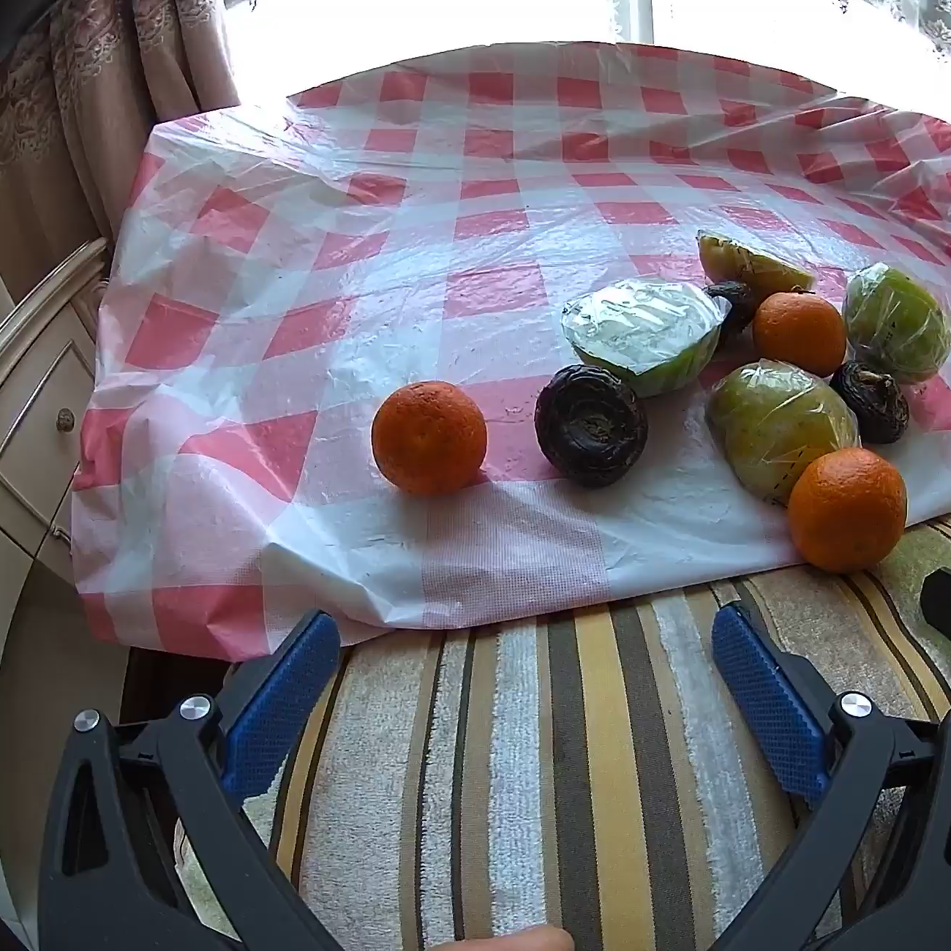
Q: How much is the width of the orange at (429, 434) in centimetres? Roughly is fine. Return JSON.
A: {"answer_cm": 4}
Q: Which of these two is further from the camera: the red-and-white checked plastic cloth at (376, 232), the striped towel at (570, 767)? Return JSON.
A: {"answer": "red-and-white checked plastic cloth"}
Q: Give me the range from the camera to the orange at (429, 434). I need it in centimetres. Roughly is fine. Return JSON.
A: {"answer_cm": 14}
